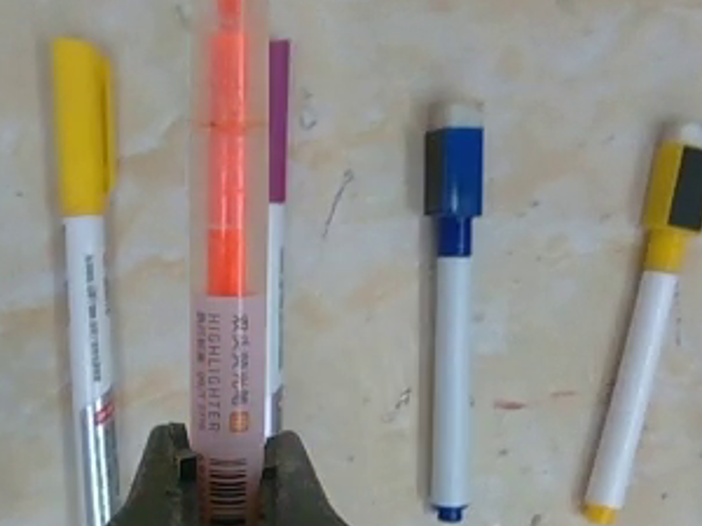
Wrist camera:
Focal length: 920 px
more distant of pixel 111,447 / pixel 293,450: pixel 111,447
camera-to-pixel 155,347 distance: 22.9cm
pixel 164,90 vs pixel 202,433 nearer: pixel 202,433
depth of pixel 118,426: 22.6cm
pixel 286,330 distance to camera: 24.0cm
